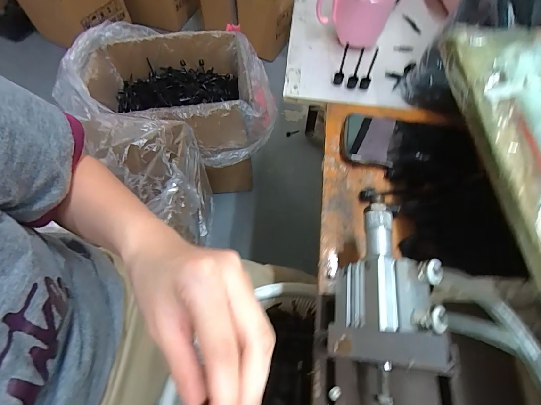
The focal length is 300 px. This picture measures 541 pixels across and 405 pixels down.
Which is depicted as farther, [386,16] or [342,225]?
[386,16]

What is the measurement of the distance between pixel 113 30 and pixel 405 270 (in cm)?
105.0

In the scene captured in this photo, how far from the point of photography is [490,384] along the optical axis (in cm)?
21.5

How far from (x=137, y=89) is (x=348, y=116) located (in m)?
0.856

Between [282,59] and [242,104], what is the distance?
0.841 metres

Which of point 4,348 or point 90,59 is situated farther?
point 90,59

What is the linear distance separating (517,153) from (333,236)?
17.5 centimetres

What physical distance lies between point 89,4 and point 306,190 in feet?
4.474

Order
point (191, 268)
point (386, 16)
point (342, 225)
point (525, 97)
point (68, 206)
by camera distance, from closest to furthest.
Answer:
point (191, 268) → point (525, 97) → point (68, 206) → point (342, 225) → point (386, 16)

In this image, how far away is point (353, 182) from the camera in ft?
1.197

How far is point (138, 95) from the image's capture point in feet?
3.314

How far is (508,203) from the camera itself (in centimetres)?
20.3

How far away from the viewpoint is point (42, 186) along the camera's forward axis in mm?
238

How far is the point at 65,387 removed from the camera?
0.257m

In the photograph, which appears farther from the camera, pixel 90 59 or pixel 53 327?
pixel 90 59

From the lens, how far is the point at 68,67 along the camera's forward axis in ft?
2.415

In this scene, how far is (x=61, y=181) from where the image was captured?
0.246 m

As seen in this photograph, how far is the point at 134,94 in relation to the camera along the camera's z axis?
0.978 m

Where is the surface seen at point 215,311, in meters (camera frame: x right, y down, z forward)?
(-0.029, 0.057, 0.153)

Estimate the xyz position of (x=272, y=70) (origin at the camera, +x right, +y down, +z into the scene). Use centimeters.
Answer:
(1.1, -68.5, 154.0)

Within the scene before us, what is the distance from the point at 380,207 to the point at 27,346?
0.294 meters

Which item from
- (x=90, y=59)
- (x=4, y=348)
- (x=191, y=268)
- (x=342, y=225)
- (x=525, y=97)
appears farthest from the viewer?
(x=90, y=59)

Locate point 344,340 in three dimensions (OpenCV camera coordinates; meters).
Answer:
(0.049, 0.091, 0.196)
